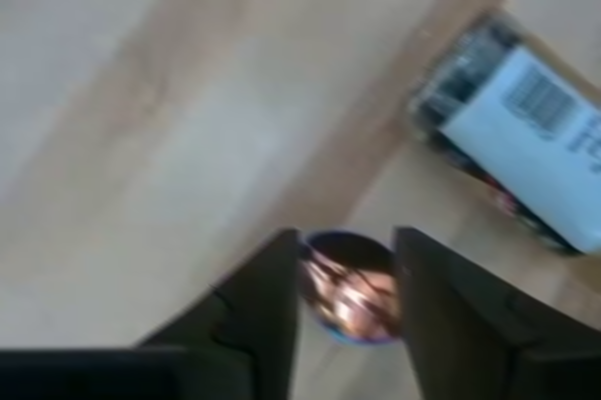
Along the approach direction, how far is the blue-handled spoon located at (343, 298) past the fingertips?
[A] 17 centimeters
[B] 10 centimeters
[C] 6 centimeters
C

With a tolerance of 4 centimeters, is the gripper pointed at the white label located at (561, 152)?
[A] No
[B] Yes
A

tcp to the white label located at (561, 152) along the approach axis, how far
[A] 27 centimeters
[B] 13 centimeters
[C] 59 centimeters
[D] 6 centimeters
D

